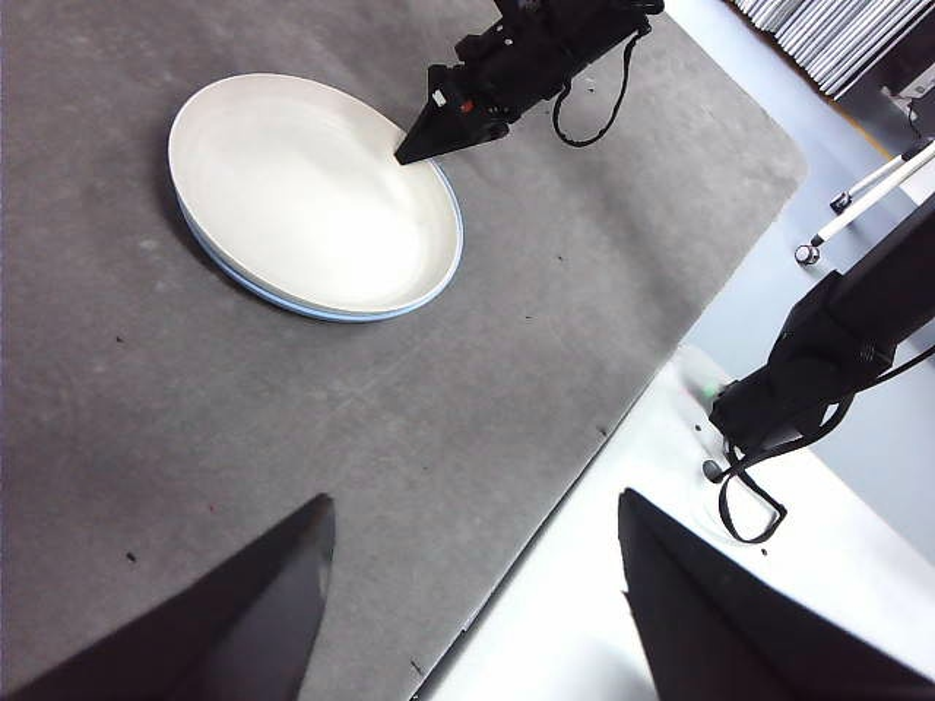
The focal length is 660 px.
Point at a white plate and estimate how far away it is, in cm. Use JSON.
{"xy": [297, 196], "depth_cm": 47.9}
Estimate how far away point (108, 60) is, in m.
0.467
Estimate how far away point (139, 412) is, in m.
0.363
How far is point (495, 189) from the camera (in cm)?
58.9
